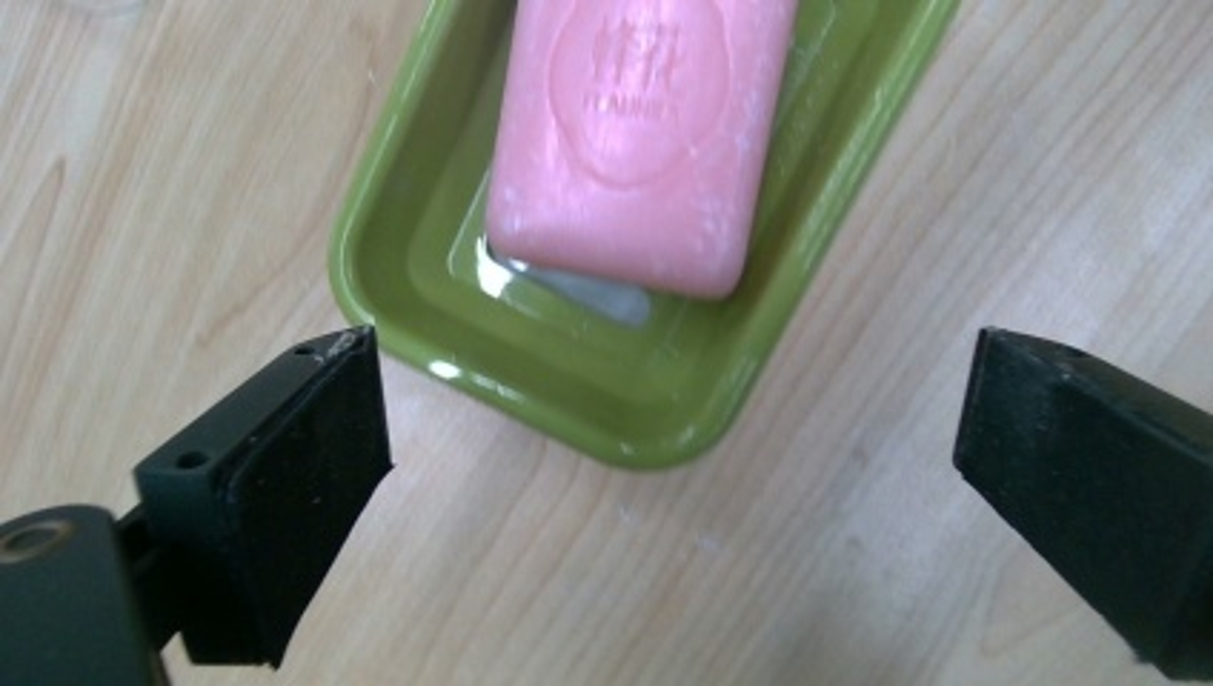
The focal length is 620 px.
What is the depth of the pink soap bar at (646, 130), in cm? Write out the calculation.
Physical size ≈ 5.0 cm
Edge pixels: (504, 105), (765, 152)
Size in pixels = √((765 - 504)² + (152 - 105)²) = 265 px
Distance from the camera = focal length × physical size / size in pixels = 620 × 5.0 / 265 = 11.7 cm
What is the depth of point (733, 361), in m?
0.124
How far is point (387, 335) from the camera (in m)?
0.128
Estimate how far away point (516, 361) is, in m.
0.137
